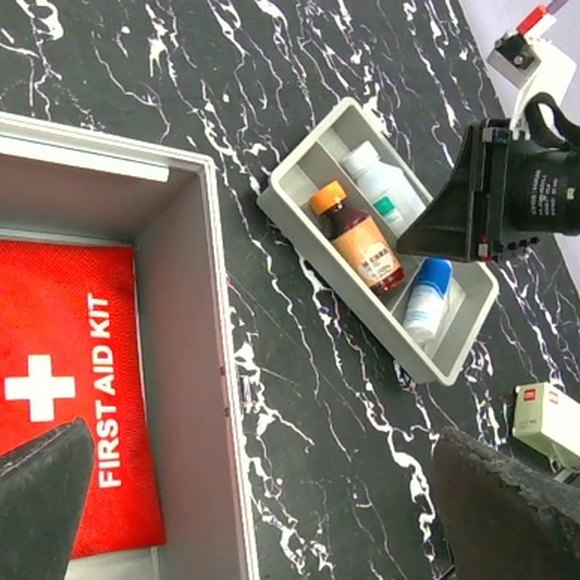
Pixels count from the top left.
Q: Would the test x > width / 2 evaluate to true for the white bottle at (384, 186)?
A: Yes
Q: Dragging the white bottle at (384, 186) to the left in the image: toward the centre or away from the centre?
A: Toward the centre
